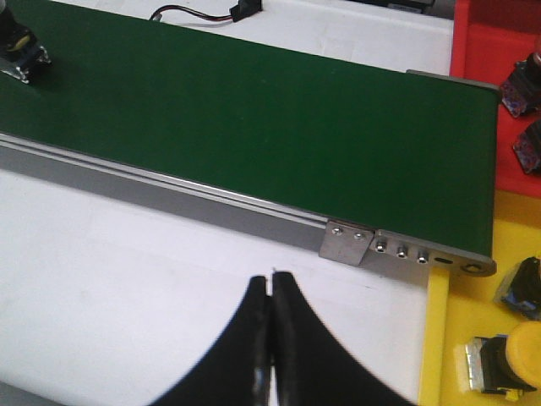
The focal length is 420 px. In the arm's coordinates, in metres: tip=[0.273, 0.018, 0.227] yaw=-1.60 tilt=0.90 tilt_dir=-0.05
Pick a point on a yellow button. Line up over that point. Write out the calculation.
Yellow button: pixel (522, 347)
Where the gripper would land: (274, 394)
Gap right in the image ≈ 0.143 m
Gap up in the image ≈ 0.014 m
Image right, in the arm's axes = (cos(yaw), sin(yaw)) = (cos(-1.60), sin(-1.60)) = (-0.029, -1.000)
Image up, in the arm's axes = (-sin(yaw), cos(yaw)) = (1.000, -0.029)
Move = gap right × image right + gap up × image up = 0.143 × (-0.029, -1.000) + 0.014 × (1.000, -0.029) = (0.010, -0.143) m
Goal = tip + move = (0.273, 0.018) + (0.010, -0.143) = (0.283, -0.125) m
Distance to move = √(0.010² + (-0.143)²) = 0.143 m
Already lined up (within 0.02 m)? 0.143 ≥ 0.02, so no
